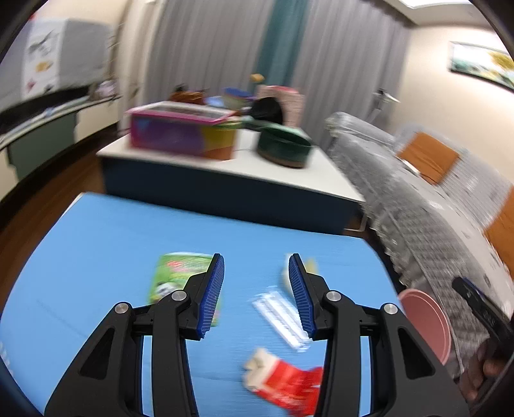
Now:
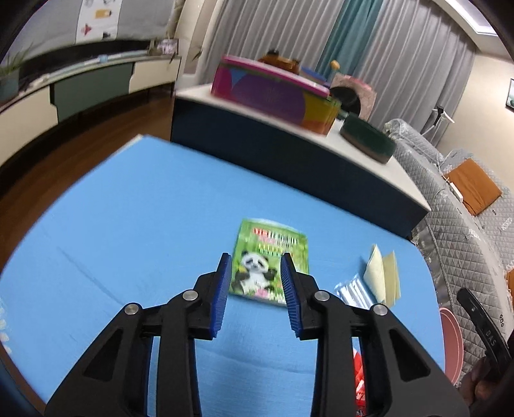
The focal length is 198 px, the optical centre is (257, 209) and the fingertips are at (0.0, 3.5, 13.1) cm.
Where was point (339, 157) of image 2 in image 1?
[242, 178]
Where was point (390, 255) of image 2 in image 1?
[309, 260]
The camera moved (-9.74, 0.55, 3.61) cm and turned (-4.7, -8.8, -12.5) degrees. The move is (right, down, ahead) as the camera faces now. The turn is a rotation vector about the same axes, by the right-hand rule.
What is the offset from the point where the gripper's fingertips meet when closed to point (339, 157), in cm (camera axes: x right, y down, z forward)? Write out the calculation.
Match in image 1: (242, 178)
Lens distortion: too large to triangulate
Estimated depth ≈ 31.3 cm
Right of the camera ≈ 14.1 cm
Down from the camera ≈ -8.8 cm
Offset = (right, down, depth) - fingertips = (14.1, -8.8, 31.3) - (0.0, 3.5, 13.1) = (14.1, -12.3, 18.2) cm
Is that point where the fingertips would close? no
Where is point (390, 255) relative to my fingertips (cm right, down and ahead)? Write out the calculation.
Match in image 1: (309, 260)
Lens distortion: too large to triangulate
Estimated depth ≈ 24.7 cm
Right of the camera ≈ 20.3 cm
Down from the camera ≈ 7.1 cm
Offset = (right, down, depth) - fingertips = (20.3, 7.1, 24.7) - (0.0, 3.5, 13.1) = (20.3, 3.6, 11.6) cm
Is that point where the fingertips would close? no
